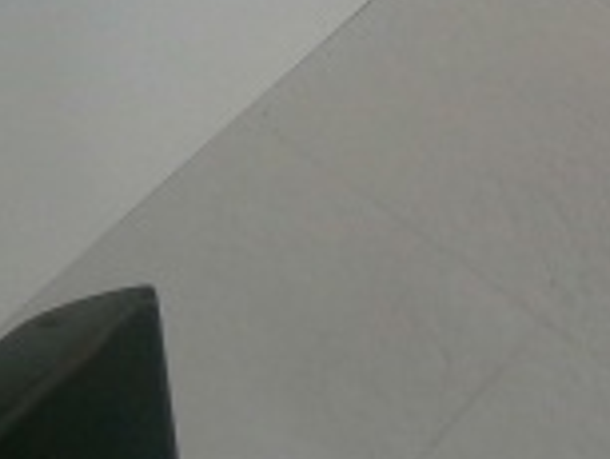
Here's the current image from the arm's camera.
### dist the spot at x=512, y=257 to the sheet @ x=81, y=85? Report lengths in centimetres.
14.1 centimetres

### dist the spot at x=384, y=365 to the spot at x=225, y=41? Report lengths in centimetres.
11.9 centimetres

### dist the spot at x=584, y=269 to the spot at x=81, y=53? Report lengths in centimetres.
16.7 centimetres

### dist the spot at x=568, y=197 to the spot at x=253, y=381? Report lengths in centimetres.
8.7 centimetres

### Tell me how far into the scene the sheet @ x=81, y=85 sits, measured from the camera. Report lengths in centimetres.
27.5 centimetres

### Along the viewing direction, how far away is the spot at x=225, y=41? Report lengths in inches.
10.6 inches

